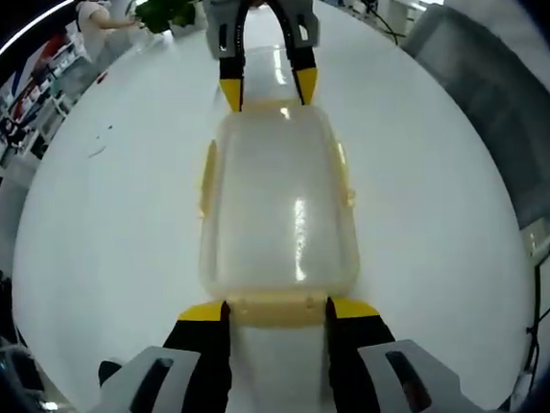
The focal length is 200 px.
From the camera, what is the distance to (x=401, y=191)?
5.92 inches

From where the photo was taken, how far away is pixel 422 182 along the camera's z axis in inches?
5.94

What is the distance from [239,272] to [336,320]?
80 mm

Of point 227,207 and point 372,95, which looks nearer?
point 227,207

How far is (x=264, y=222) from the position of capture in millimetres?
153

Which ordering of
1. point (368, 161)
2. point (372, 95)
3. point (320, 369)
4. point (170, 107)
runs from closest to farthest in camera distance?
point (320, 369) → point (368, 161) → point (372, 95) → point (170, 107)

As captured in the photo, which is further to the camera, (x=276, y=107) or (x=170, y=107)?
(x=170, y=107)

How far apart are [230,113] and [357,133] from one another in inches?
5.49

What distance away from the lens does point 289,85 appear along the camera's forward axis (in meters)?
0.227

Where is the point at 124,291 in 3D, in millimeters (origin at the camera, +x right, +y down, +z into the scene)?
(-142, 79, 140)

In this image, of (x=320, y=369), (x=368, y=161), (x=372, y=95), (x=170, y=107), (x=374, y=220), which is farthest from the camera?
(x=170, y=107)

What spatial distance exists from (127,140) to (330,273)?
12.19 inches

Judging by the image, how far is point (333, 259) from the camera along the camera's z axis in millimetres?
135

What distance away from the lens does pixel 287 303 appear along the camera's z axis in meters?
0.114

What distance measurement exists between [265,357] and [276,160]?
0.157 m

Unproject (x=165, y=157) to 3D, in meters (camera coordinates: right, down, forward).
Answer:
(-0.122, -0.055, 0.200)

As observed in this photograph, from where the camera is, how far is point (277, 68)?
0.252m

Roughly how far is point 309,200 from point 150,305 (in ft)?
0.527

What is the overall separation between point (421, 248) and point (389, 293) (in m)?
0.046

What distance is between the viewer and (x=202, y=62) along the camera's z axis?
1.001 feet

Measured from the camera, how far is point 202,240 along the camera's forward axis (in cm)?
15.3

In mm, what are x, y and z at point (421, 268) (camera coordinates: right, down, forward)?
(113, 48, 122)

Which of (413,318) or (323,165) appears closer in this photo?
(413,318)
